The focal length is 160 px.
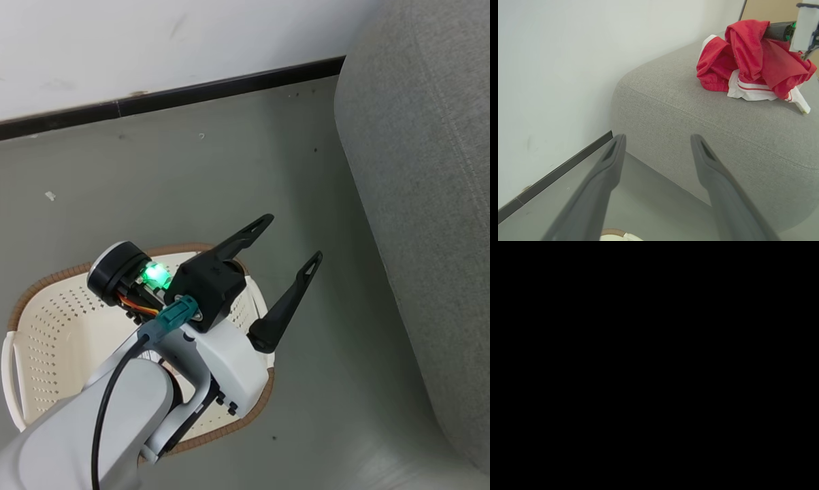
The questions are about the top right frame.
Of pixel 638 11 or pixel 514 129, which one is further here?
pixel 638 11

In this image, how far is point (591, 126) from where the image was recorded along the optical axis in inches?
26.82

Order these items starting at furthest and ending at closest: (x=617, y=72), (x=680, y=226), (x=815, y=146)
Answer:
(x=617, y=72) → (x=680, y=226) → (x=815, y=146)

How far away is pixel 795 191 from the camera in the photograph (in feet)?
0.95

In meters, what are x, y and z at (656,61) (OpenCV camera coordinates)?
(-0.008, -0.190, 0.537)

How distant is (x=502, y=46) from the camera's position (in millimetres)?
337

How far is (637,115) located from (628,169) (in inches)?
12.68

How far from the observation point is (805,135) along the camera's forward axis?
0.31m

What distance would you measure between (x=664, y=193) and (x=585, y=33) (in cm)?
58.9

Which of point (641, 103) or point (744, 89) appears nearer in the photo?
point (744, 89)

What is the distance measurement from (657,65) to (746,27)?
0.27 meters

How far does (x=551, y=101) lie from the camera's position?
486 millimetres

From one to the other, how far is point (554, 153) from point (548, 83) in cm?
26.0

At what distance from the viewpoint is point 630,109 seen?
17.92 inches

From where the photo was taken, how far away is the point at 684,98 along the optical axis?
0.40 meters

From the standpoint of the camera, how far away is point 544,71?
1.420ft

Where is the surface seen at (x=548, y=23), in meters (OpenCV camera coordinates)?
(-0.264, -0.233, 0.392)

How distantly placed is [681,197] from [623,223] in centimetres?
21.9

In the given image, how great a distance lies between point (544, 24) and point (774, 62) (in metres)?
0.52

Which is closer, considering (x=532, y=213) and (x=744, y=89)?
(x=744, y=89)

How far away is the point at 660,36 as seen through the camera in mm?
774

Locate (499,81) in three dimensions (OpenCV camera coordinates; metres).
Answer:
(-0.358, -0.088, 0.359)

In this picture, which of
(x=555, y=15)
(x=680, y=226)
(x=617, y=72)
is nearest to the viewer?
(x=555, y=15)
